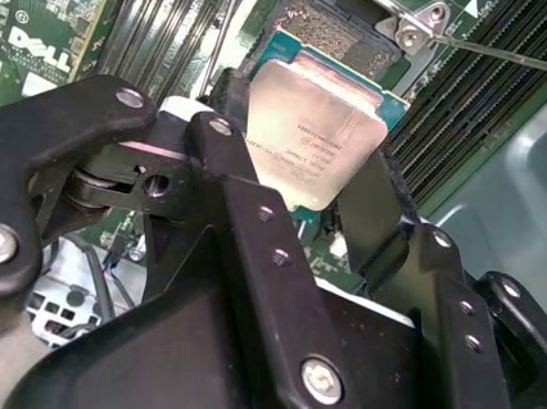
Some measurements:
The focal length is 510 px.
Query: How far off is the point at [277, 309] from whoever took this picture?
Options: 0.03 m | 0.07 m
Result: 0.07 m
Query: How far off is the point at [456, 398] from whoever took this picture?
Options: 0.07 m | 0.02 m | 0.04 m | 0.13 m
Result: 0.07 m
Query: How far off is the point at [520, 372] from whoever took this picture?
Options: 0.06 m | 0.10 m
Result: 0.10 m
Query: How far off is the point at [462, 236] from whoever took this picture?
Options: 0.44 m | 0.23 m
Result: 0.23 m
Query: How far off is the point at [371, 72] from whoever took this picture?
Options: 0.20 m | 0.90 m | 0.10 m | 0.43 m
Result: 0.20 m
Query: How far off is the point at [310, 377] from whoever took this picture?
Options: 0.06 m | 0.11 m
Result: 0.06 m
